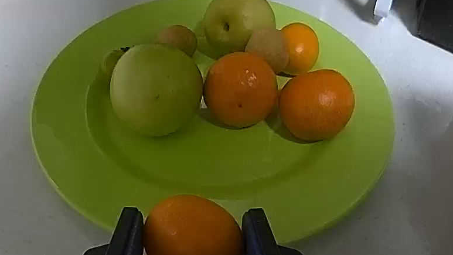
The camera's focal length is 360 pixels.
Which side, left or right, should the arm veer to deliberately nudge the green plate at (103, 169)?
=> left
Suppose the green plate at (103, 169) gets bumped leftward in the photo. Does that move it toward the centre?
=> no
